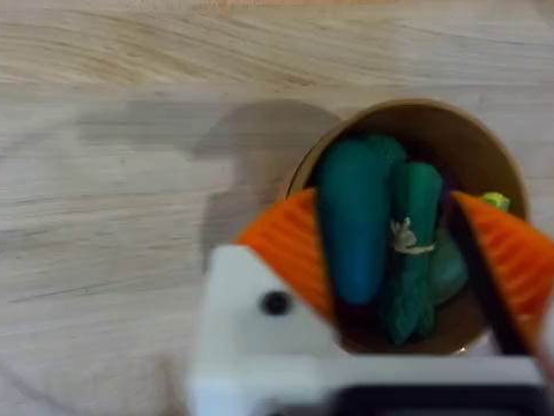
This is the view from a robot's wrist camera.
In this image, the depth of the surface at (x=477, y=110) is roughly 348 mm.
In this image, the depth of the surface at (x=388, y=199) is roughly 240 mm.
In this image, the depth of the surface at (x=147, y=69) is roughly 298 mm.
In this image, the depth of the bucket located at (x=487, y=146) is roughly 253 mm.
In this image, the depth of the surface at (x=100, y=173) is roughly 287 mm.
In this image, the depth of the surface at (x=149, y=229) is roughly 290 mm.
